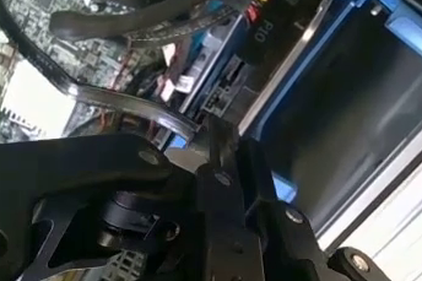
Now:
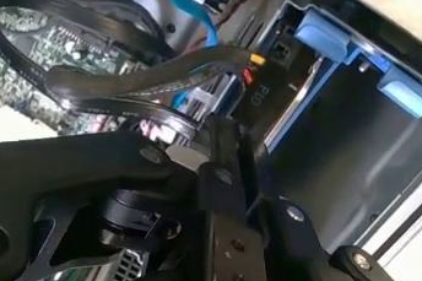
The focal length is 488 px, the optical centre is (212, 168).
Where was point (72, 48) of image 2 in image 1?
[91, 1]
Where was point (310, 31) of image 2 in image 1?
out of view
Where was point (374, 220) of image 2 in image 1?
[379, 164]
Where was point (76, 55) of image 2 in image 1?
[94, 8]
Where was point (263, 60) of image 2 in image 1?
out of view
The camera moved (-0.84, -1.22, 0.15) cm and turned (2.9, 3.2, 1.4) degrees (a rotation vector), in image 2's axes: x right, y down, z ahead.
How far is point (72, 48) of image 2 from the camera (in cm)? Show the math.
Match in image 1: (91, 1)
Lens distortion: small
Corrected for the turn = (91, 1) rotated by (-2.9, -3.2, -1.4) degrees = (60, 29)
Disparity in y = 29 - 48 = -19 px
Pixels from centre = 29 - 168 = -139 px
Depth = (focal length · move down - pixels from centre · move ahead) / disparity = (488 · (-1.22) - (-139) · 0.15) / (-19) = (-595.36 - (-20.85)) / (-19) = -574.51 / (-19) = 30.2 cm
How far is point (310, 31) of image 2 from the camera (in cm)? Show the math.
Match in image 1: out of view, so can't triangulate
Depth ≈ 14.6 cm
